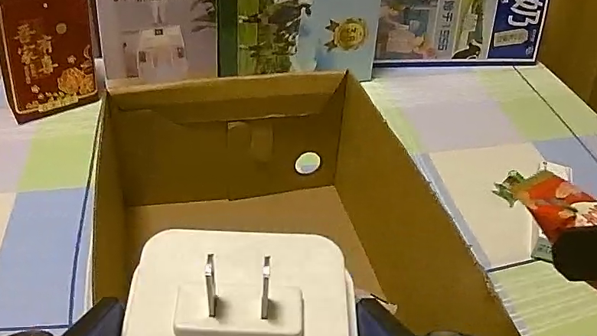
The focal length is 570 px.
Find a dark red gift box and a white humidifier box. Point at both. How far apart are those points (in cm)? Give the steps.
Dark red gift box: at (42, 44), depth ~ 60.5 cm
White humidifier box: at (155, 5), depth ~ 60.5 cm
Gap across the image ~ 13.5 cm
Depth gap = 60.5 - 60.5 = 0.0 cm
Total distance = sqrt(gap across the image**2 + depth gap**2) = sqrt(13.5**2 + 0.0**2) = 13.5 cm
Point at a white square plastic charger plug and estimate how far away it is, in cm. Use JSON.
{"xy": [238, 335], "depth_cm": 12.4}
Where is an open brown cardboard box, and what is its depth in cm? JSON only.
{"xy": [412, 177], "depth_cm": 38.1}
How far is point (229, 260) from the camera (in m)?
0.14
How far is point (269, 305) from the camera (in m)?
0.13
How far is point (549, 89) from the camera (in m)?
0.73
